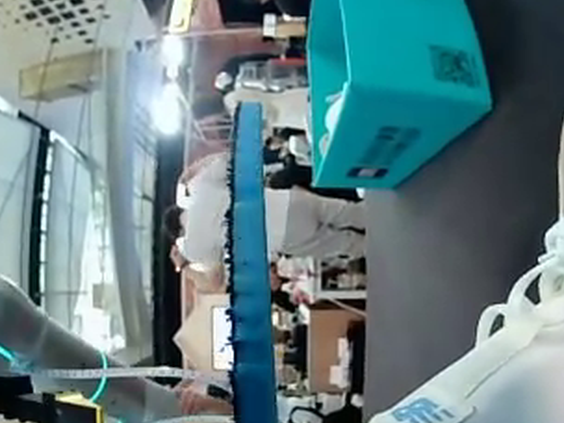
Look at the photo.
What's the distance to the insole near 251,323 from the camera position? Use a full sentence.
The distance from the camera to the insole near 251,323 is 0.08m.

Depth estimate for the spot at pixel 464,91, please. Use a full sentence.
The spot at pixel 464,91 is at a depth of 0.33m.

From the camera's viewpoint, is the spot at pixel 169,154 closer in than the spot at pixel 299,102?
no

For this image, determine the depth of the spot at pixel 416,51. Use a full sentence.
In this image, the depth of the spot at pixel 416,51 is roughly 0.33m.

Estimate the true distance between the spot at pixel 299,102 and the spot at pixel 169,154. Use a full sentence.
The segment joining the spot at pixel 299,102 and the spot at pixel 169,154 has a length of 4.59m.

